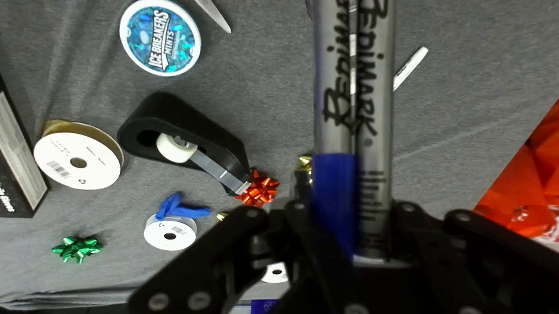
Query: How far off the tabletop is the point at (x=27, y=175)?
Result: 2.8 centimeters
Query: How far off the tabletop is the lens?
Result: 34.5 centimeters
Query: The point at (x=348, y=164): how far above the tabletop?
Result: 25.3 centimeters
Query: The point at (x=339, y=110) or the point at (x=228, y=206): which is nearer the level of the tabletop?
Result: the point at (x=228, y=206)
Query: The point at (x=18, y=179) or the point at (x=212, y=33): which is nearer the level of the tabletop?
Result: the point at (x=212, y=33)
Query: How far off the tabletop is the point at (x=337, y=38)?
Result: 21.9 centimeters
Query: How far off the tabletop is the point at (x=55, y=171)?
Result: 1.8 centimeters
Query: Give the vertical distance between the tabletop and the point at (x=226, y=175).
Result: 6.3 centimeters
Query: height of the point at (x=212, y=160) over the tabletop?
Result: 5.3 centimeters
